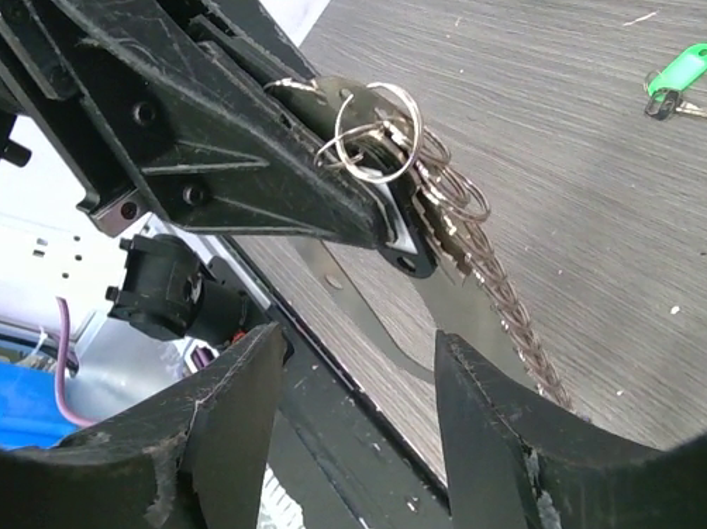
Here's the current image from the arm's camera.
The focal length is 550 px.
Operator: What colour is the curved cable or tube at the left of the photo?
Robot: Purple
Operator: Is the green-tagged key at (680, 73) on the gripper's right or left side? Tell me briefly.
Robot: The answer is right.
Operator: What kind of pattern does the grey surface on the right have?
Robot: It has fine streaks running along it, like wood grain.
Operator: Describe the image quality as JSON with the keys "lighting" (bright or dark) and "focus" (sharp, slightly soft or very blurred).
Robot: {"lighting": "bright", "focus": "slightly soft"}
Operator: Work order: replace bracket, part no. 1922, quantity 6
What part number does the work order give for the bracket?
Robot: Part no. 1922
